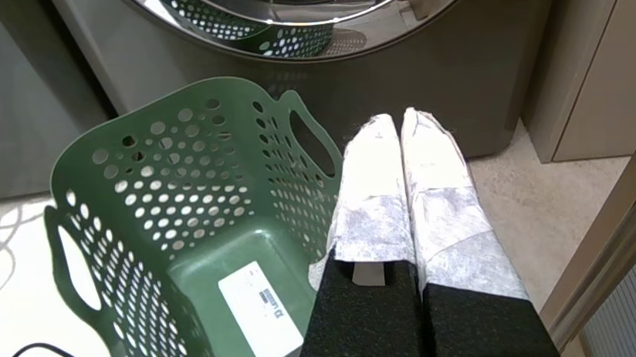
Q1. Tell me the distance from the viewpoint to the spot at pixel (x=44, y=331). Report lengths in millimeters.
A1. about 791 millimeters

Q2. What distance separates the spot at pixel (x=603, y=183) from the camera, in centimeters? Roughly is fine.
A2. about 82 centimeters

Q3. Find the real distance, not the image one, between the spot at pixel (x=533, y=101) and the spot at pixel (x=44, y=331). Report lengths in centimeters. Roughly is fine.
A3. about 85 centimeters

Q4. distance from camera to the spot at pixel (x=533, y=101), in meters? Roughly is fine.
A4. about 0.83 meters

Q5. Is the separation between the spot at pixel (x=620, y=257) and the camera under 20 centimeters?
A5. nope

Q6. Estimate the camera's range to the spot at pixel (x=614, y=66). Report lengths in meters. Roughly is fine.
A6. about 0.67 meters

